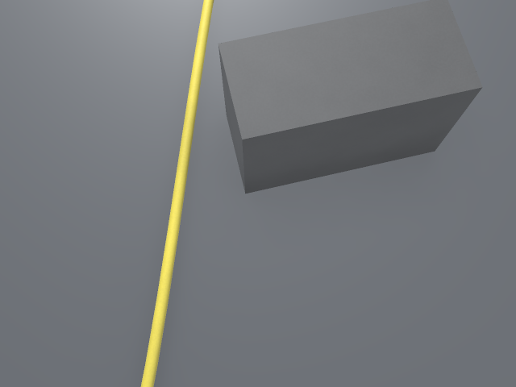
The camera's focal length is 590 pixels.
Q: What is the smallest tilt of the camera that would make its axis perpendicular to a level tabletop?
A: 18 degrees
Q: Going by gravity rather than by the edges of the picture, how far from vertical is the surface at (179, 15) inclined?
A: 90 degrees
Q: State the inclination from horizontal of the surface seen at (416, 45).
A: 0 degrees
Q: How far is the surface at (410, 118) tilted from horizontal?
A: 90 degrees
